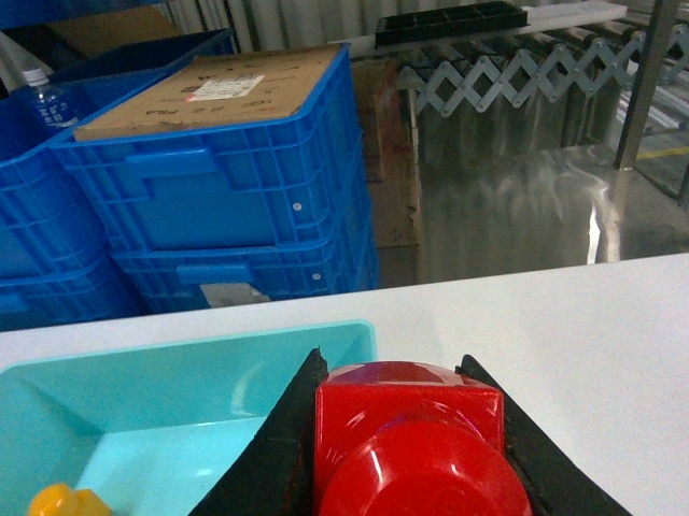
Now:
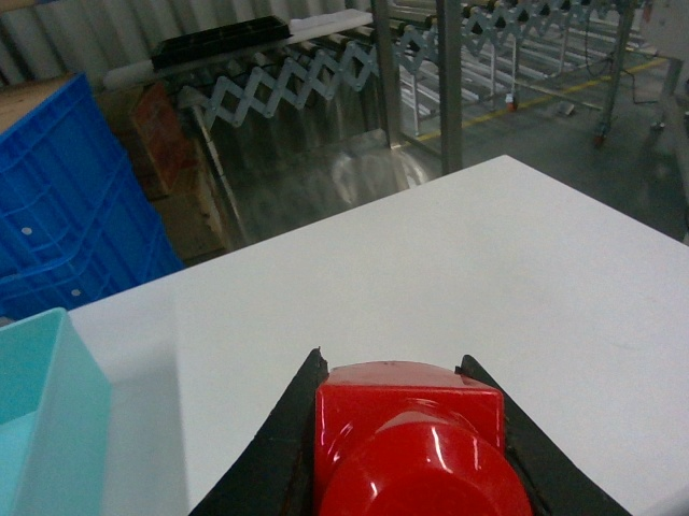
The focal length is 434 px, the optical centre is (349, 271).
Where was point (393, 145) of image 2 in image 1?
[623, 167]
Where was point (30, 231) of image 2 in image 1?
[300, 207]
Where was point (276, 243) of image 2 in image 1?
[550, 277]
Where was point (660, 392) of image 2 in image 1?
out of view
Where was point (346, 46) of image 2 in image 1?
[591, 44]
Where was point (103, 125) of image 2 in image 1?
[352, 100]
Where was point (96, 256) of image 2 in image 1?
[338, 241]
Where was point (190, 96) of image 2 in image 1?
[408, 77]
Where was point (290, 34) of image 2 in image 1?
[526, 24]
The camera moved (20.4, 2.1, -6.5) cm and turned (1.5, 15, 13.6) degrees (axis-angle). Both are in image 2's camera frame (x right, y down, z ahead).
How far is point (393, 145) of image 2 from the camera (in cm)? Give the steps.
In image 1: (623, 167)
Lens distortion: small
Without the rotation = (623, 167) rotated by (-1.5, -15, -13.6) degrees = (458, 147)
Disparity in x = 458 - 393 = 65 px
Pixels from centre = 458 - 349 = 109 px
Depth = (focal length · move right - pixels from centre · move ahead) / disparity = (434 · 20.4 - 109 · (-6.5)) / 65 = (8853.6 - (-708.5)) / 65 = 9562.1 / 65 = 147.1 cm
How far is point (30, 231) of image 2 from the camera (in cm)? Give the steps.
In image 1: (300, 207)
Lens distortion: small
Without the rotation = (300, 207) rotated by (-1.5, -15, -13.6) degrees = (166, 243)
Disparity in x = 166 - 30 = 136 px
Pixels from centre = 166 - 349 = -183 px
Depth = (focal length · move right - pixels from centre · move ahead) / disparity = (434 · 20.4 - (-183) · (-6.5)) / 136 = (8853.6 - 1189.5) / 136 = 7664.1 / 136 = 56.4 cm
